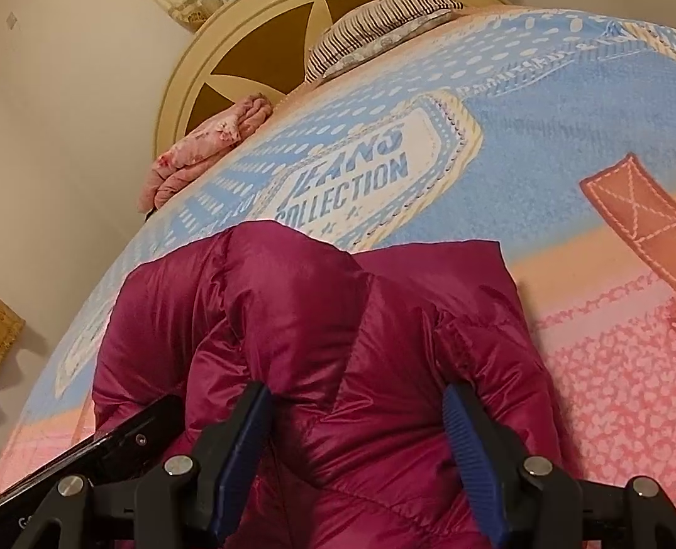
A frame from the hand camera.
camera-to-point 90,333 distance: 67.7 centimeters
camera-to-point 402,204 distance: 31.8 centimeters
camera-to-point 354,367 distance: 11.3 centimeters
